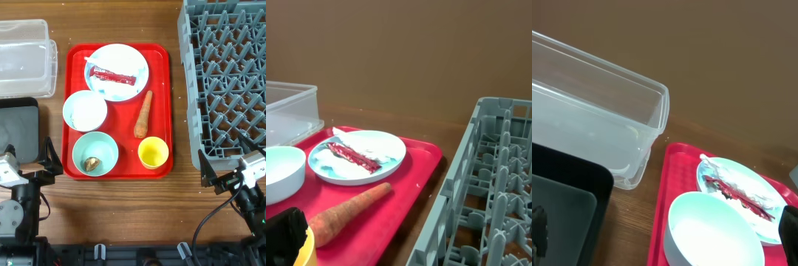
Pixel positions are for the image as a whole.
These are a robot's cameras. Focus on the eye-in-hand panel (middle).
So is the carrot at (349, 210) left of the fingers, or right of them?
Left, no doubt.
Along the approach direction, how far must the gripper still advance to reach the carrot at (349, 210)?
17.3 centimeters or so.
